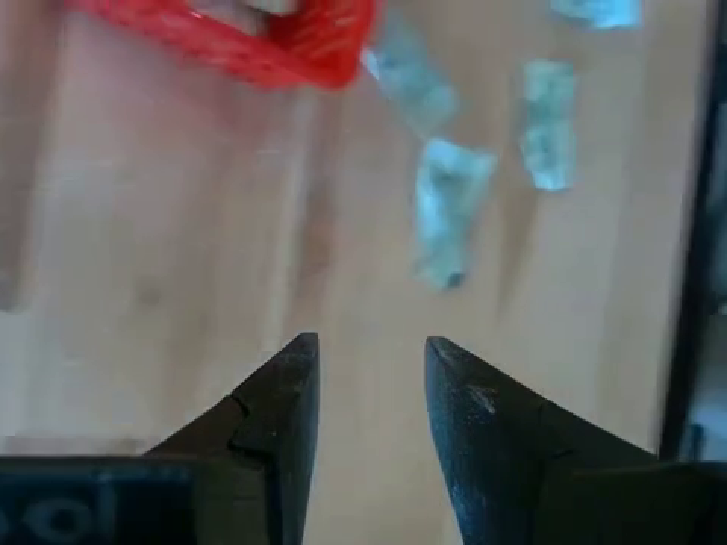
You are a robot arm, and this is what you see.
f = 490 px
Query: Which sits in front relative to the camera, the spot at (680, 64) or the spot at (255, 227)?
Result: the spot at (255, 227)
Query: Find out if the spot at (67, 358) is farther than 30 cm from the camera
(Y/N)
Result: N
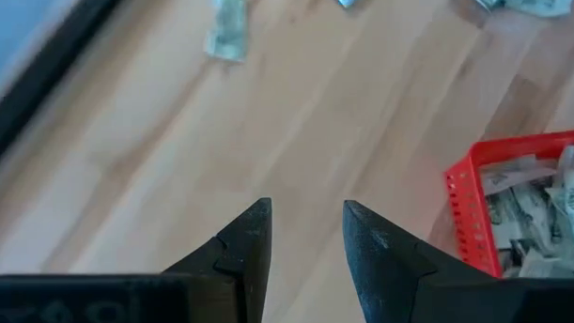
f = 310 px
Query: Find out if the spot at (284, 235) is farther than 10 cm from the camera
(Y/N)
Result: Y
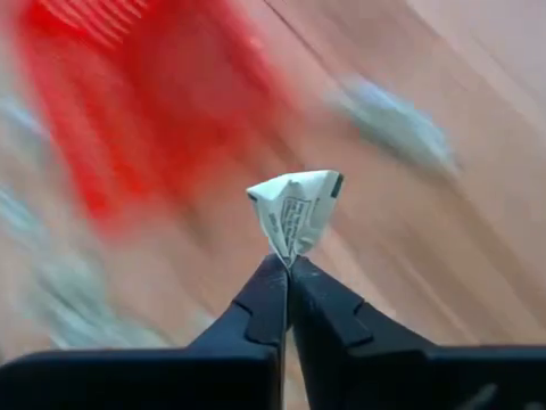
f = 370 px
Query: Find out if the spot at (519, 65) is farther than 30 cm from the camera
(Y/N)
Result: N
